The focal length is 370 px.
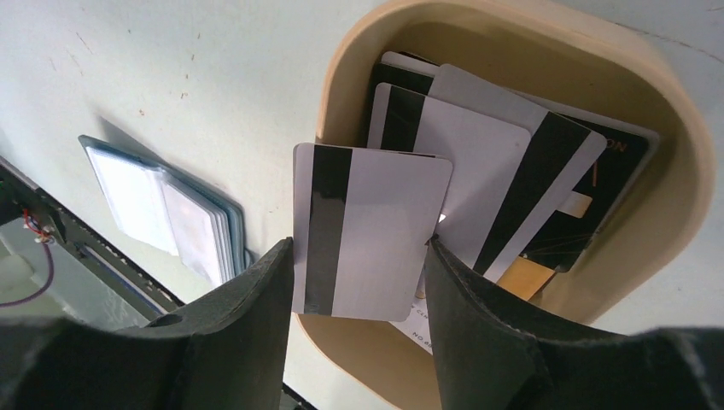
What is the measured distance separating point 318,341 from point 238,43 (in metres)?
0.159

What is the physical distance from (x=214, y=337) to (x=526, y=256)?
0.110 meters

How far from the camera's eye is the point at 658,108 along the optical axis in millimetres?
104

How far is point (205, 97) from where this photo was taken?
0.213 metres

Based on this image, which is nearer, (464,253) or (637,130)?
(637,130)

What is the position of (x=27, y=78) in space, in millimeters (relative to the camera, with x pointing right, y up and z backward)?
(-300, 113, -324)

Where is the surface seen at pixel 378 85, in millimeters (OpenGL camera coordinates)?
(5, 40, -125)

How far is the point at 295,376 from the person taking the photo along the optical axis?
14.22 inches

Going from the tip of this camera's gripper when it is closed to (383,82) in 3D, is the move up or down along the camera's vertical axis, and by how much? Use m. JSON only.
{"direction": "up", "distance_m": 0.059}

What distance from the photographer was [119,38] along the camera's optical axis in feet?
0.742

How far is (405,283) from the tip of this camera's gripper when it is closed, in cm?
2.4

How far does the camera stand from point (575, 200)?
0.114 meters

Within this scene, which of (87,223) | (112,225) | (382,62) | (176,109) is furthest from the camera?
(87,223)

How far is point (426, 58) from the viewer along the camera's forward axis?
0.133m

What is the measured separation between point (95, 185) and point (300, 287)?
340 mm

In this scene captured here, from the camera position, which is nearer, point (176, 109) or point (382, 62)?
point (382, 62)

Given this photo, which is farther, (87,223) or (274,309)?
(87,223)

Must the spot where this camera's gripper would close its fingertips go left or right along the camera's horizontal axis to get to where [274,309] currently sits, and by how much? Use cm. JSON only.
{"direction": "left", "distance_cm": 2.3}

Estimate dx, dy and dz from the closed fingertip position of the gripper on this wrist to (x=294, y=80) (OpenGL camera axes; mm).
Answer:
(-31, 75, -24)

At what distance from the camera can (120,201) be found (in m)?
0.316

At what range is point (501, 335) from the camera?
64 millimetres

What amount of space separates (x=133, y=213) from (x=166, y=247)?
0.040 metres

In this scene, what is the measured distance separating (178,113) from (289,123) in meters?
0.094

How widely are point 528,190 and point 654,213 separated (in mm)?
33

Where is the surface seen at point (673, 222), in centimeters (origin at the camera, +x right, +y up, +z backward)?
(7.5, -0.4, -8.9)

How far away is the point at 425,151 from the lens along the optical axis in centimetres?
12.8

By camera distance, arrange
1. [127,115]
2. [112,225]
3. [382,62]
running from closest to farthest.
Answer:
[382,62]
[127,115]
[112,225]
